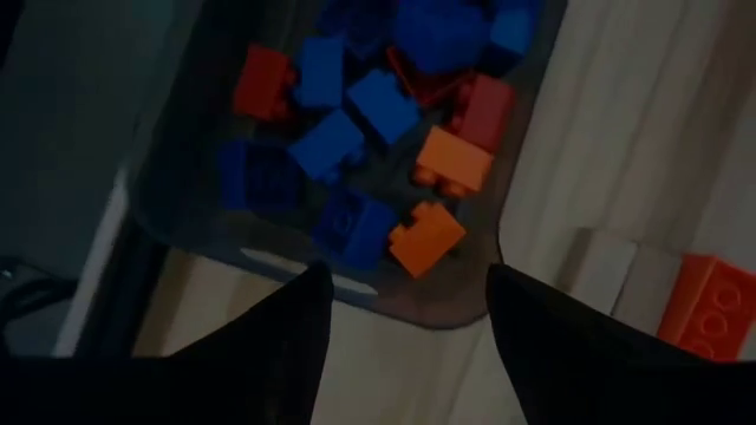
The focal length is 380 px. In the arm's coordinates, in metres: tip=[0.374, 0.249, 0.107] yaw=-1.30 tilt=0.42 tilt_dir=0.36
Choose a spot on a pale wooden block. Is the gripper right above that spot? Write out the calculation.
Pale wooden block: pixel (655, 269)
Going straight down, the gripper lands at: (409, 268)
Gap right in the picture ≈ 0.135 m
Gap up in the picture ≈ -0.003 m
Picture right, in the arm's axes = (cos(yaw), sin(yaw)) = (cos(-1.30), sin(-1.30)) = (0.267, -0.964)
Picture up, in the arm's axes = (-sin(yaw), cos(yaw)) = (0.964, 0.267)
Move = gap right × picture right + gap up × picture up = 0.135 × (0.267, -0.964) + (-0.003) × (0.964, 0.267) = (0.033, -0.131) m
New position = tip + move = (0.374, 0.249) + (0.033, -0.131) = (0.407, 0.118) m
Distance to move = √(0.033² + (-0.131)²) = 0.135 m
Lined up (within 0.02 m)? 0.135 ≥ 0.02, so no
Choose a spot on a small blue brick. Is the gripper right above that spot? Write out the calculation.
Small blue brick: pixel (390, 111)
Going straight down, the gripper lands at: (409, 268)
Gap right in the picture ≈ -0.008 m
Gap up in the picture ≈ 0.071 m
Picture right, in the arm's axes = (cos(yaw), sin(yaw)) = (cos(-1.30), sin(-1.30)) = (0.267, -0.964)
Picture up, in the arm's axes = (-sin(yaw), cos(yaw)) = (0.964, 0.267)
Move = gap right × picture right + gap up × picture up = -0.008 × (0.267, -0.964) + 0.071 × (0.964, 0.267) = (0.066, 0.027) m
New position = tip + move = (0.374, 0.249) + (0.066, 0.027) = (0.440, 0.276) m
Distance to move = √(0.066² + 0.027²) = 0.071 m
Lined up (within 0.02 m)? 0.071 ≥ 0.02, so no
